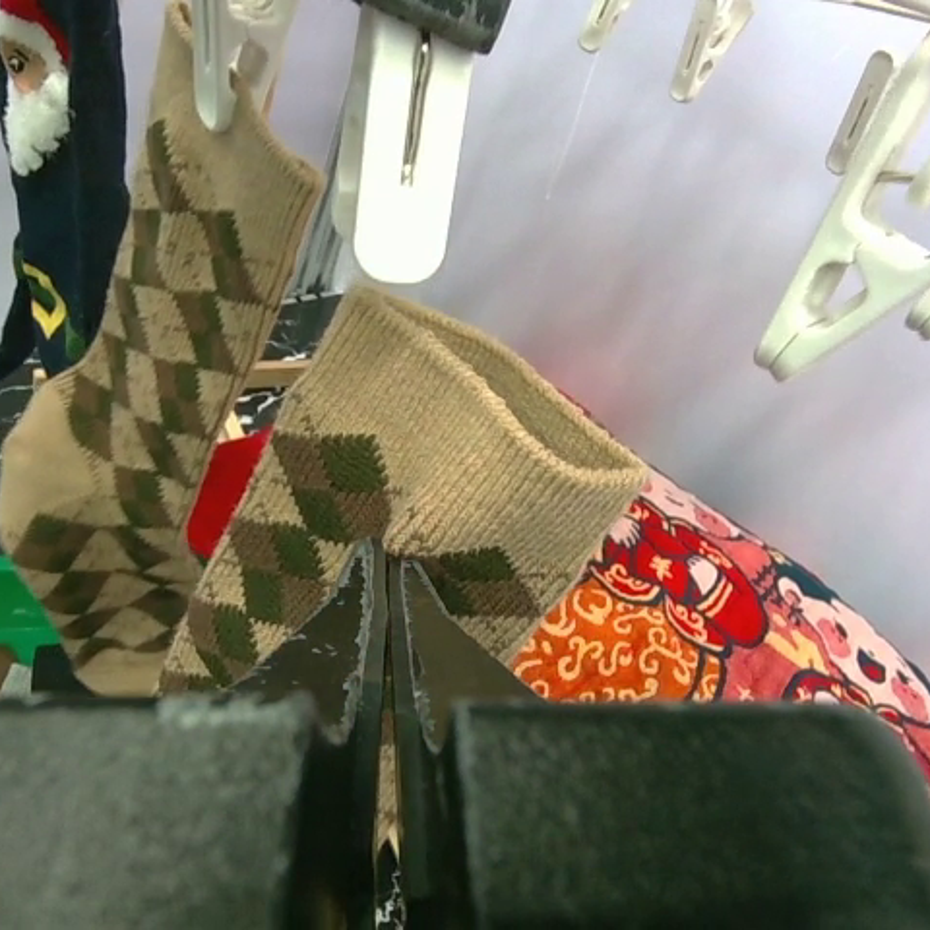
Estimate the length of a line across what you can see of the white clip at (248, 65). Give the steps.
Physical size: about 1.7 cm
Edges: (194, 65), (279, 65)
Apparent size = 279 - 194 = 85 px
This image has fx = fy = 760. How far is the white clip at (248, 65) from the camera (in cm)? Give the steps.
Distance = focal length * physical size / apparent size = 760 * 1.7 / 85 = 15.2 cm
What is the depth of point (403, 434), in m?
0.136
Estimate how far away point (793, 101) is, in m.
0.507
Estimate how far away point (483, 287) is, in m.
0.740
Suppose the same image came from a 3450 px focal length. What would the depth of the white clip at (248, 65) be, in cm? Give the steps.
Distance = focal length * physical size / apparent size = 3450 * 1.7 / 85 = 69.0 cm
